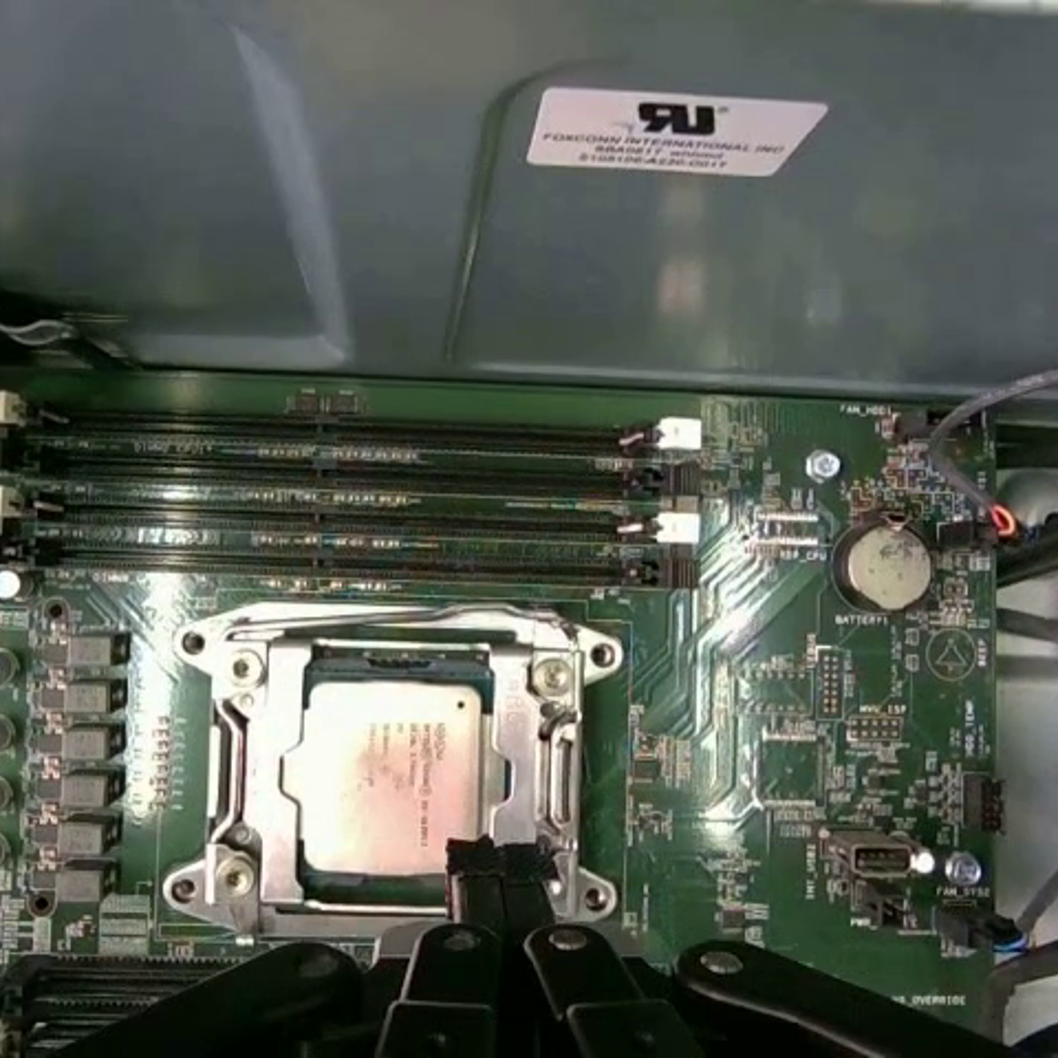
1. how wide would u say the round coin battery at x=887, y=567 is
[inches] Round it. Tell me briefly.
Somewhere near 1 inch.
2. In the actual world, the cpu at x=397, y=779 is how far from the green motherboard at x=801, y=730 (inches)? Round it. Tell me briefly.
~4 inches
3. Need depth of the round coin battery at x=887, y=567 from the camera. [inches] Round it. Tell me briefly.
Roughly 8 inches from the viewpoint.
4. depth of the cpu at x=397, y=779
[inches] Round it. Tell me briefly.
Approximately 8 inches.
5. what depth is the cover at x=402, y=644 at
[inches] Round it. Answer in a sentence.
The depth is 8 inches.
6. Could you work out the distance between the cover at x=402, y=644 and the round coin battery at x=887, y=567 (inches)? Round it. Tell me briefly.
4 inches
